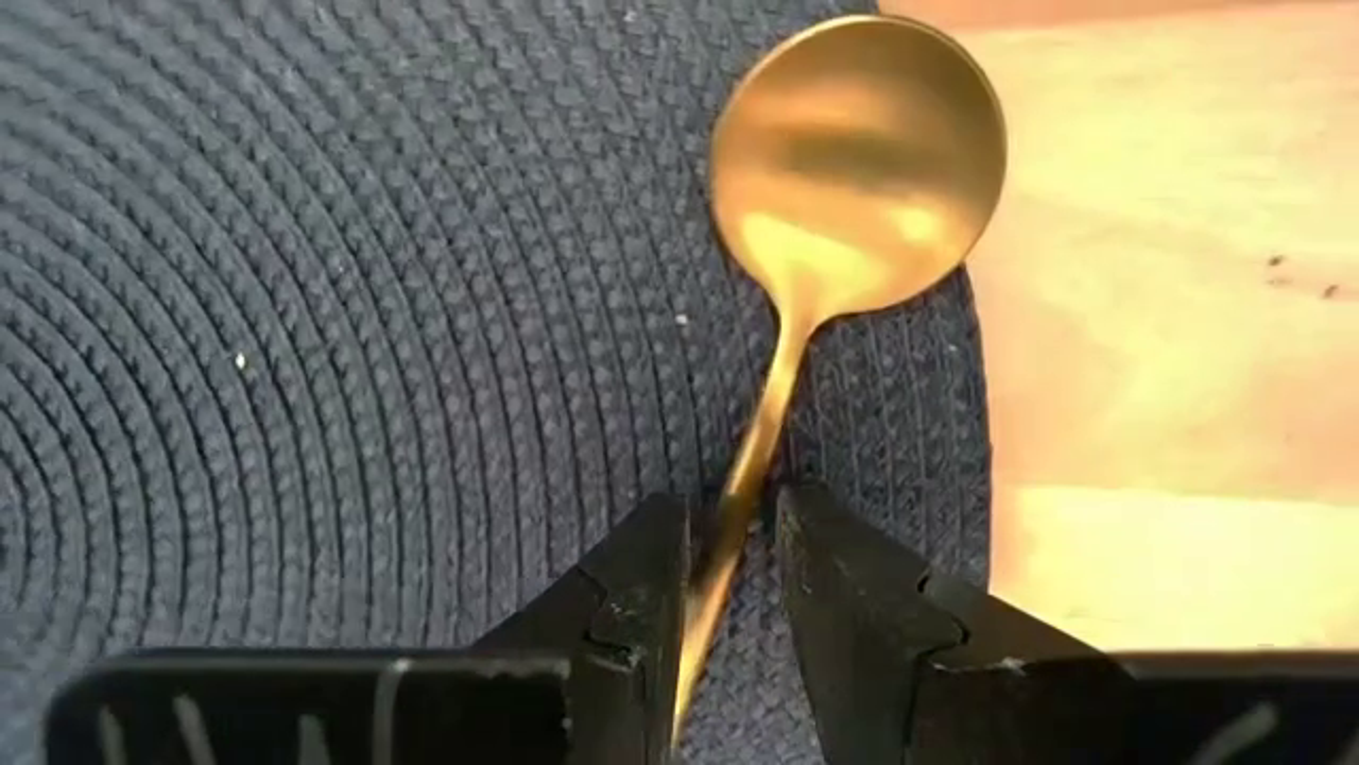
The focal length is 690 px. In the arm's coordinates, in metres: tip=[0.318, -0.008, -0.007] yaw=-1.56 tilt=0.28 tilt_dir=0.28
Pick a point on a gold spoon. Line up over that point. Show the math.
Gold spoon: at (837, 192)
Going straight down, the gripper lands at: (740, 503)
Gap right in the picture ≈ 0.014 m
Gap up in the picture ≈ 0.048 m
Picture right, in the arm's axes = (cos(yaw), sin(yaw)) = (cos(-1.56), sin(-1.56)) = (0.011, -1.000)
Picture up, in the arm's axes = (-sin(yaw), cos(yaw)) = (1.000, 0.011)
Move = gap right * picture right + gap up * picture up = 0.014 * (0.011, -1.000) + 0.048 * (1.000, 0.011) = (0.048, -0.013) m
New position = tip + move = (0.318, -0.008) + (0.048, -0.013) = (0.366, -0.021) m
Length of the move = sqrt(0.048^2 + (-0.013)^2) = 0.050 m
Lined up already (within 0.02 m)? 0.050 >= 0.02, so no
